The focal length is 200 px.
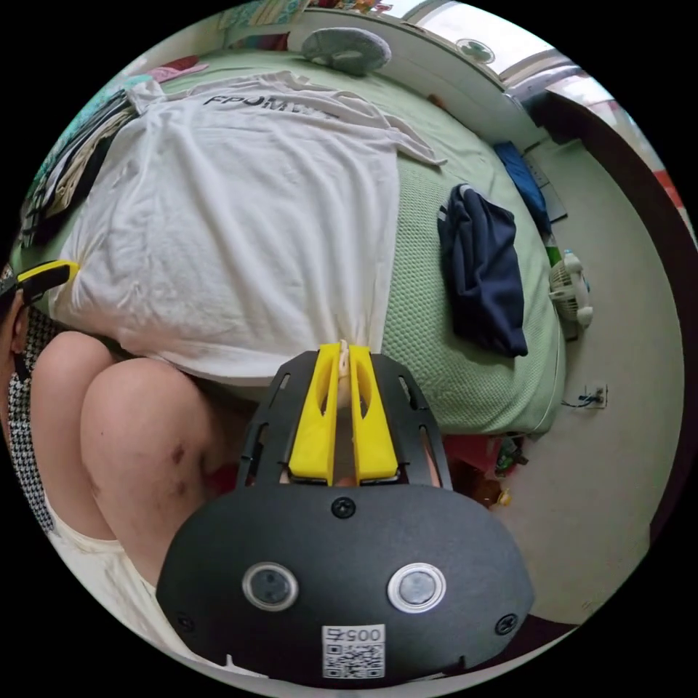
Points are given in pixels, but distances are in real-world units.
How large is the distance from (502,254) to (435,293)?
0.19 meters

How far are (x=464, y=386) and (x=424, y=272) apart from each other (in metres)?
0.18

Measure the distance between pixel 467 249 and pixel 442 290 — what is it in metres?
0.07

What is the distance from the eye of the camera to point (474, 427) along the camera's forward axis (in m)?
0.34

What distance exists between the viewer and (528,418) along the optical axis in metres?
0.39

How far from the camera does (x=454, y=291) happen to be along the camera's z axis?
9.04 inches

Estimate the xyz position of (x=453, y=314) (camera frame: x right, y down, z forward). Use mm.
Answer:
(139, -51, 254)

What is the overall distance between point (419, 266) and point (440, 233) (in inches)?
3.37

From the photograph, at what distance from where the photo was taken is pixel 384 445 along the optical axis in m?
0.07

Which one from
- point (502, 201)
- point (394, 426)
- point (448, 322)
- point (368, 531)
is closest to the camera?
point (368, 531)

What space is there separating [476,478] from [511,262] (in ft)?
2.99

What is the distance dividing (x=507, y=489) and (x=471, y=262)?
3.355 feet

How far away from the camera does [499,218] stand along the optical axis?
0.28 m

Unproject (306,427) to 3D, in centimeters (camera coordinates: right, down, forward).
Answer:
(-1.7, 2.8, 7.2)

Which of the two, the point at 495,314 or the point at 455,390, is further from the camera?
the point at 455,390

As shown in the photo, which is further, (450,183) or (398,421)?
(450,183)

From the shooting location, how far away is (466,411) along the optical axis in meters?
0.31

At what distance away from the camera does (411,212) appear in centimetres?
25.3

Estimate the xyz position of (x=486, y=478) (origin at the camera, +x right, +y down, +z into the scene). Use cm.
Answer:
(57.9, 54.3, 65.3)

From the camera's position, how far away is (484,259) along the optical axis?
0.748ft

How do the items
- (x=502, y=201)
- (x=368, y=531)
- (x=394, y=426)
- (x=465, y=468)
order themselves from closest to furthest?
(x=368, y=531) → (x=394, y=426) → (x=502, y=201) → (x=465, y=468)

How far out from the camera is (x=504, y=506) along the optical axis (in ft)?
2.00
